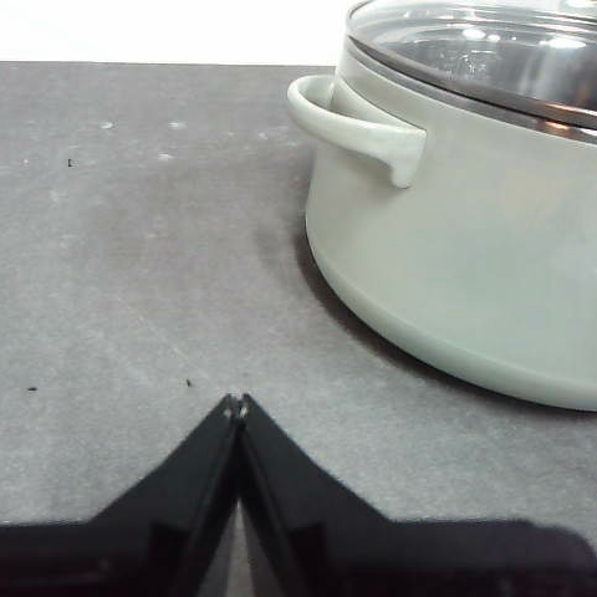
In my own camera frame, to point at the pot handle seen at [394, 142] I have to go up.
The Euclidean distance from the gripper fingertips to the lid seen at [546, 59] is 34 cm.
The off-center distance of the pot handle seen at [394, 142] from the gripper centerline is 6 cm to the right.
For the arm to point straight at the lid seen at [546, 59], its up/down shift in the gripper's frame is 9 cm up.
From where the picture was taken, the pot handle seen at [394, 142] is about 22 cm away.
